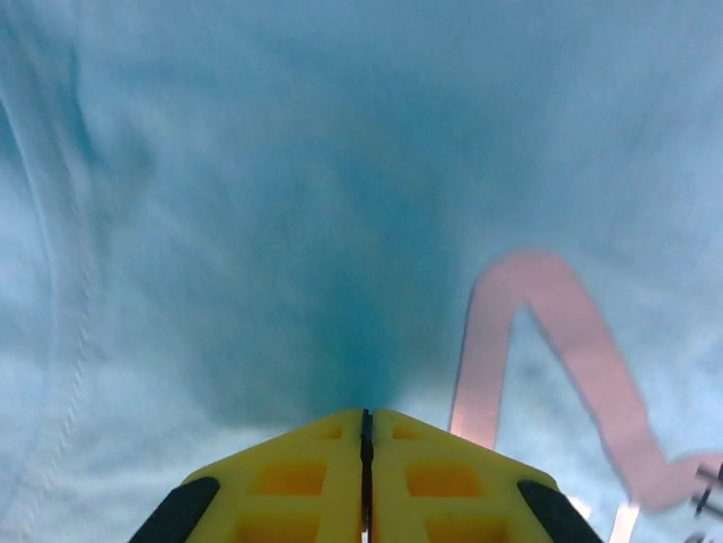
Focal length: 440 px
depth at the surface at <410, 352>	3.9 inches
direct distance the pink letter seen at <565, 328>–the blue cloth seen at <282, 204>	2.8 inches
the pink letter seen at <565, 328> distance from lens	4.1 inches
